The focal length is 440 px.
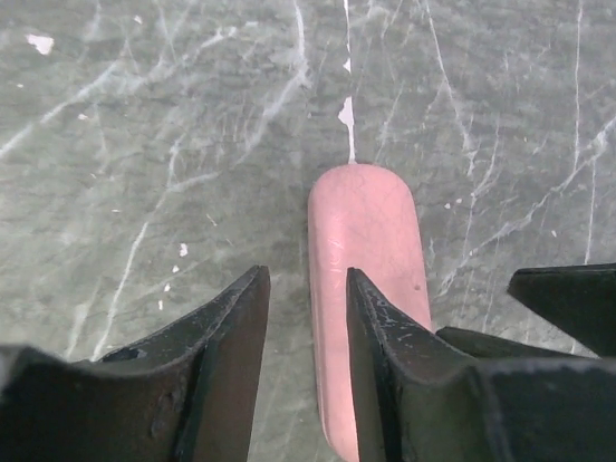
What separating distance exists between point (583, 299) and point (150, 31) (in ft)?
0.861

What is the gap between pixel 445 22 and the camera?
333mm

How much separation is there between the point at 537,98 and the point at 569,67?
57 mm

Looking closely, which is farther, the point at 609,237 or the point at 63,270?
the point at 609,237

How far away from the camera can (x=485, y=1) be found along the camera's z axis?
1.154 feet

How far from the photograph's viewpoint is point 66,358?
210 mm

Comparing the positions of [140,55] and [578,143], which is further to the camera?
[578,143]

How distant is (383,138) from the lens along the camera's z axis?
0.291 m

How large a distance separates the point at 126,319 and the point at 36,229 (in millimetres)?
62

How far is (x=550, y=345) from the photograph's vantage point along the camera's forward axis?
29.4 centimetres

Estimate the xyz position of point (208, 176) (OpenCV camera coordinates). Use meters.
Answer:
(-0.056, -0.031, 0.249)

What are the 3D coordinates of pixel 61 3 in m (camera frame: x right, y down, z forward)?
(-0.138, -0.127, 0.247)

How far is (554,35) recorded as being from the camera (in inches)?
14.52

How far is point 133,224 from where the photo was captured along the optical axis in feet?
0.761

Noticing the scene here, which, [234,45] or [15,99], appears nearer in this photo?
[15,99]

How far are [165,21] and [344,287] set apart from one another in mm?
190

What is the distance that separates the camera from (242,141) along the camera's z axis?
261 mm

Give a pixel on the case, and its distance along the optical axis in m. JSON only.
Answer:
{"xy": [364, 234], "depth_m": 0.235}
